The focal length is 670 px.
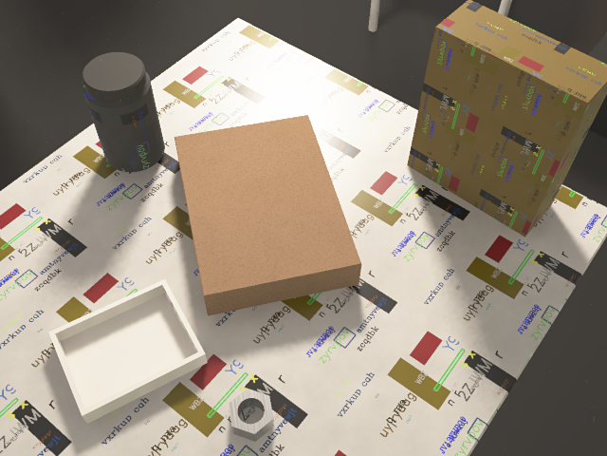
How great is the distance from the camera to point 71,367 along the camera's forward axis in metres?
0.662

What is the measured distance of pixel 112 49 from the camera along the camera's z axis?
2073mm

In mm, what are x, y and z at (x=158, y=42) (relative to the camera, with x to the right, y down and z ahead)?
(-453, -580, 2098)

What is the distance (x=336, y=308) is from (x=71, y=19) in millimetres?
1814

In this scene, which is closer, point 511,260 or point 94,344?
point 94,344

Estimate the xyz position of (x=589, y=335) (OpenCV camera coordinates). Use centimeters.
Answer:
(64.2, 24.2, 150.5)

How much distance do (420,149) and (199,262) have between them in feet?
0.969

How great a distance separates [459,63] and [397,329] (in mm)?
277

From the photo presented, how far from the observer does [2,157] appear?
180.3 centimetres

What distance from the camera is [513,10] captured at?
2.216m

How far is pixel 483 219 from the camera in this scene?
781 mm

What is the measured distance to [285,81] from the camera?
0.919 meters

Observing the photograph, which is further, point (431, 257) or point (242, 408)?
point (431, 257)

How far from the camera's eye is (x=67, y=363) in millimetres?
656

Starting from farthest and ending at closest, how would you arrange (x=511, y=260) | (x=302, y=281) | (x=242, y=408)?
(x=511, y=260), (x=302, y=281), (x=242, y=408)

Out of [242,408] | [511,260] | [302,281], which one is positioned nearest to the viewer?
[242,408]

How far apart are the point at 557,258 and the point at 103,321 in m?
0.497

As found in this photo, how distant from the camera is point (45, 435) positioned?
2.047 feet

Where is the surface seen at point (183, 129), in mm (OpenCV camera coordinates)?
(-154, -126, 862)

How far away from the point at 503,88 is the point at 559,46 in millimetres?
66

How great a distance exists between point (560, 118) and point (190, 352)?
42.4 cm

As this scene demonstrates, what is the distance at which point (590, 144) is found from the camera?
1857mm
